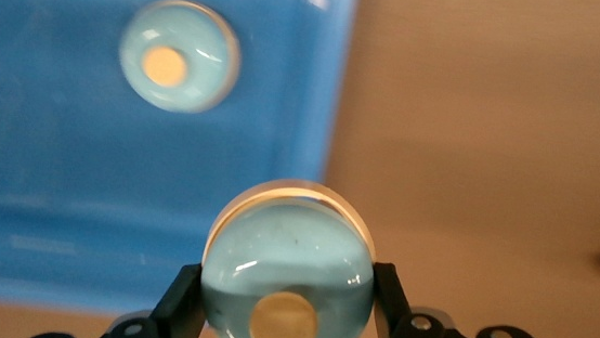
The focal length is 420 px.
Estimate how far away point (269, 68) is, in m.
0.260
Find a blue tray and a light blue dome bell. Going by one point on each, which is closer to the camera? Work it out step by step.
Blue tray: at (98, 189), depth ≈ 28.1 cm
Light blue dome bell: at (287, 261), depth ≈ 12.7 cm
Comparison: 12.7 < 28.1
Answer: light blue dome bell
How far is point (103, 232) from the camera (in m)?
0.290
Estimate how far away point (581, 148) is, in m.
0.285
